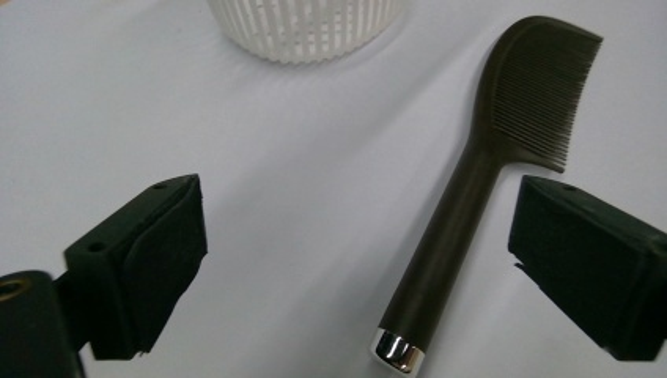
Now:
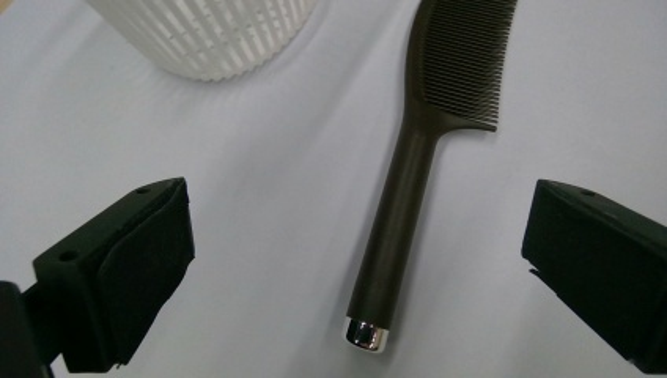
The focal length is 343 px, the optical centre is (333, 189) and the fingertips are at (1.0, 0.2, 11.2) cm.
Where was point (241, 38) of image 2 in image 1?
[313, 32]
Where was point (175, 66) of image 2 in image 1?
[244, 41]
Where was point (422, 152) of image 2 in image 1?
[486, 173]
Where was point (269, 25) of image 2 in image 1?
[344, 27]
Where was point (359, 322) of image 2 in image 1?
[394, 335]
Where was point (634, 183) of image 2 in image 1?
out of view
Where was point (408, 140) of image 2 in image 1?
[472, 159]
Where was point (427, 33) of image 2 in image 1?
[503, 67]
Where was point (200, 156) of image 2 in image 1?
[246, 139]
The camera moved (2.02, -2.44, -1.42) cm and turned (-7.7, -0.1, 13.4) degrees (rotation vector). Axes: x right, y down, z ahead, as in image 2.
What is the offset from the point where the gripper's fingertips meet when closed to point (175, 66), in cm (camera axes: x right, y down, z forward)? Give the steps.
Same point in image 1: (244, 41)
Lens distortion: small
Without the rotation = (244, 41) rotated by (7.7, 0.1, -13.4) degrees = (199, 10)
Shift in y = 10 - 66 = -56 px
Pixels from centre = 10 - 189 = -179 px
Depth = (focal length · move down - pixels from centre · move ahead) / shift = (343 · (-2.44) - (-179) · (-1.42)) / (-56) = (-836.92 - 254.18) / (-56) = -1091.1 / (-56) = 19.5 cm
Right of the camera = (x - centre x) · depth / focal length = (175 - 333) · 19.5 / 343 = -9.0 cm
Down from the camera = (y - centre y) · depth / focal length = (66 - 189) · 19.5 / 343 = -7.0 cm
From the fingertips = (right, down, depth) - fingertips = (-9.0, -7.0, 19.5) - (1.0, 0.2, 11.2) = (-10.0, -7.2, 8.3) cm
Is that point where the fingertips would close? no
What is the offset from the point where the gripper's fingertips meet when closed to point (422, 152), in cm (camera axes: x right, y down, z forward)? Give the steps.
Same point in image 1: (486, 173)
Lens distortion: small
Without the rotation = (486, 173) rotated by (7.7, 0.1, -13.4) degrees = (477, 90)
Shift in y = 90 - 152 = -62 px
Pixels from centre = 90 - 189 = -99 px
Depth = (focal length · move down - pixels from centre · move ahead) / shift = (343 · (-2.44) - (-99) · (-1.42)) / (-62) = (-836.92 - 140.58) / (-62) = -977.5 / (-62) = 15.8 cm
Right of the camera = (x - centre x) · depth / focal length = (422 - 333) · 15.8 / 343 = 4.1 cm
Down from the camera = (y - centre y) · depth / focal length = (152 - 189) · 15.8 / 343 = -1.7 cm
From the fingertips = (right, down, depth) - fingertips = (4.1, -1.7, 15.8) - (1.0, 0.2, 11.2) = (3.1, -1.9, 4.6) cm
Is that point where the fingertips would close? no
